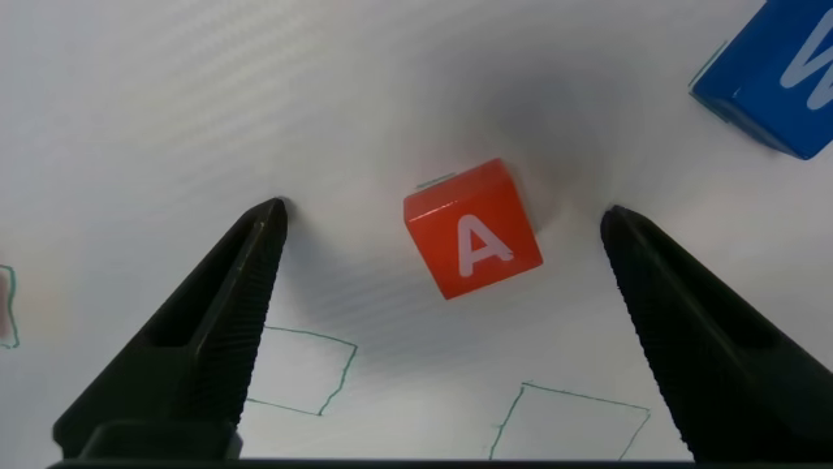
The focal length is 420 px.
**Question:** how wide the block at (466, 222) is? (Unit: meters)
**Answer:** Something like 0.029 meters.

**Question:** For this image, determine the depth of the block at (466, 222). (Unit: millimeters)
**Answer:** That's 109 millimeters.

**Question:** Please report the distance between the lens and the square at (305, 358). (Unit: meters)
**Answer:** That's 0.151 meters.

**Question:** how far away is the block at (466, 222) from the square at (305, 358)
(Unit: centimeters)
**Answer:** ~8.2 centimeters

